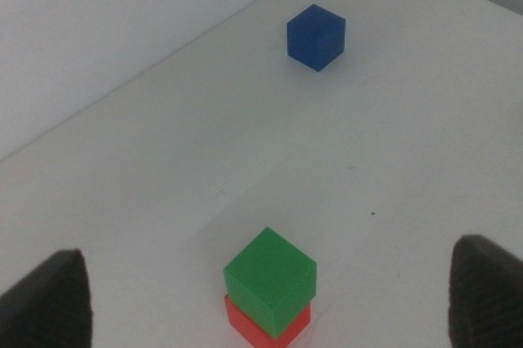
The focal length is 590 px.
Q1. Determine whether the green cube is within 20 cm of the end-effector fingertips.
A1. No.

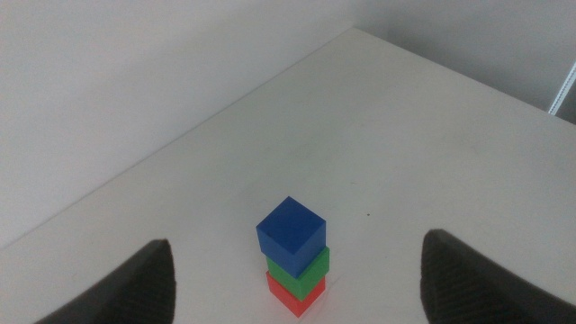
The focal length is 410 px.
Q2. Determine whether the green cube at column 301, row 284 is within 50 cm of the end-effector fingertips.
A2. Yes.

